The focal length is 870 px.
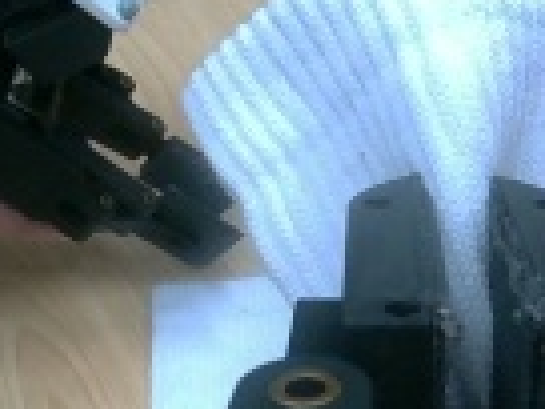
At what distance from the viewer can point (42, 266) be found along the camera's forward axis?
396mm

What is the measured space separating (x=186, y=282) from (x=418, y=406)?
1.043 ft

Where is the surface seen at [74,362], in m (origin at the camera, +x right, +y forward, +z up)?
(-0.078, 0.360, -0.064)

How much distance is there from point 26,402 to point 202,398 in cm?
6.8

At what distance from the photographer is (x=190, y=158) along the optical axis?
367mm

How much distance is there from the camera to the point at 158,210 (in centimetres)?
34.3

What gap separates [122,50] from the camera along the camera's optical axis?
1.668 ft

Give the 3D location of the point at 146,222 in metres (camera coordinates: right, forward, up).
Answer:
(-0.047, 0.341, -0.007)

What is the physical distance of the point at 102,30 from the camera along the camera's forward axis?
0.983ft

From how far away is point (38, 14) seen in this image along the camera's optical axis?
294 mm

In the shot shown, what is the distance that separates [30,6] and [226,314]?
0.484ft

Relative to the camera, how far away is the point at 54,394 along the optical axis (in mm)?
350

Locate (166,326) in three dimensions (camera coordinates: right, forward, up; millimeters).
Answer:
(-43, 369, -51)

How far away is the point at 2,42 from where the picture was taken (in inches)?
11.73

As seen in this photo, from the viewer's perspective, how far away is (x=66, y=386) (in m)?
0.352
